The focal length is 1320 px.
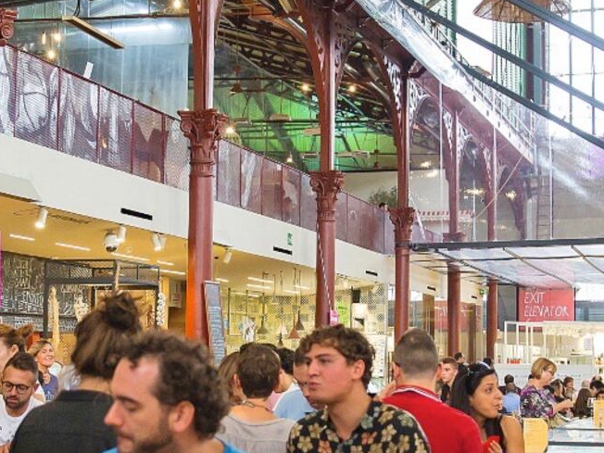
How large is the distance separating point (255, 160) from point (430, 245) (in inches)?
226

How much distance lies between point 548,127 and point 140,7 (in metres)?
8.15

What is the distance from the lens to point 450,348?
3064 cm

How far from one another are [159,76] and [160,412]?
1891 cm

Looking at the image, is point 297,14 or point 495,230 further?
point 495,230

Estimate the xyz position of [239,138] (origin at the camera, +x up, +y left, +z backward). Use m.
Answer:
(1.96, 1.40, -29.37)

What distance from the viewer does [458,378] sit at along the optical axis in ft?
26.8

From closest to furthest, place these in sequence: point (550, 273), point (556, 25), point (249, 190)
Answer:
point (556, 25)
point (249, 190)
point (550, 273)

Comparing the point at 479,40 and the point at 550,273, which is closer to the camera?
the point at 479,40

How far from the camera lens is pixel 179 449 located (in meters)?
2.89

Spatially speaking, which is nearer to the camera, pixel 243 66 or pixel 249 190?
pixel 249 190

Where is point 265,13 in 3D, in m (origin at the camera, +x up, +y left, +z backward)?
(3.54, 0.61, -21.89)

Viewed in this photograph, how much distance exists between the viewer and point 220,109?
2752cm

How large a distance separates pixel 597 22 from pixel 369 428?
37.5m

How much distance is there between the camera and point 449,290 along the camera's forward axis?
1186 inches

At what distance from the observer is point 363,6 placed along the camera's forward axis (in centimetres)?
1804

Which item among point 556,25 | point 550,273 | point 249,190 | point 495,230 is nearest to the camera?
point 556,25

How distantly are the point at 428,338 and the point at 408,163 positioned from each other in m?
19.3

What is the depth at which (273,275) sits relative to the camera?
25.1m

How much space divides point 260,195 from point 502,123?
10.6 metres

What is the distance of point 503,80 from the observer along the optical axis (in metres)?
33.9

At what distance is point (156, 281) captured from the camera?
1728cm

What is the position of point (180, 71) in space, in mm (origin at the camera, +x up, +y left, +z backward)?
(2574, 2027, -21895)
